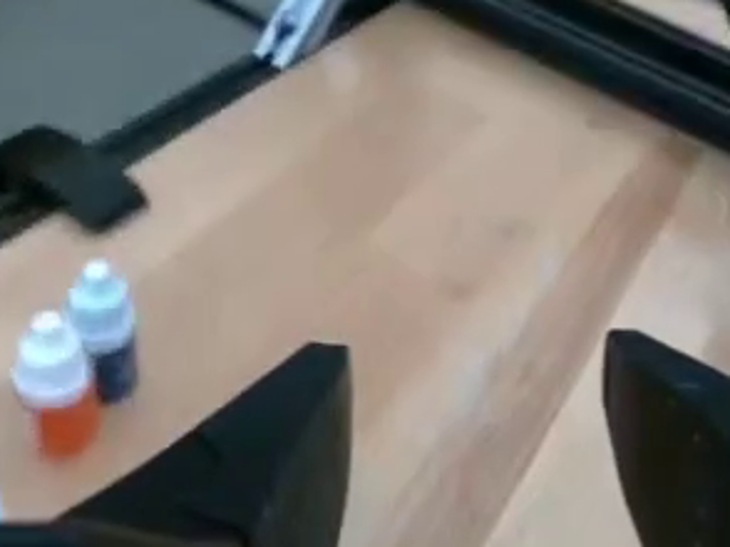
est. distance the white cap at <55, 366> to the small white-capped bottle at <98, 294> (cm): 2.1
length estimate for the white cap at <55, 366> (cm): 2.3
